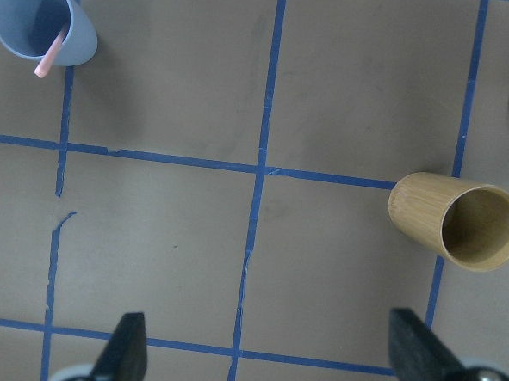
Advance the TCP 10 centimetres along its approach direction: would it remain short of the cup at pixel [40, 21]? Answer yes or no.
yes
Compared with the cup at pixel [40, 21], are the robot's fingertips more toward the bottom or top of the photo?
bottom
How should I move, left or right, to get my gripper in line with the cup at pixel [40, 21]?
left
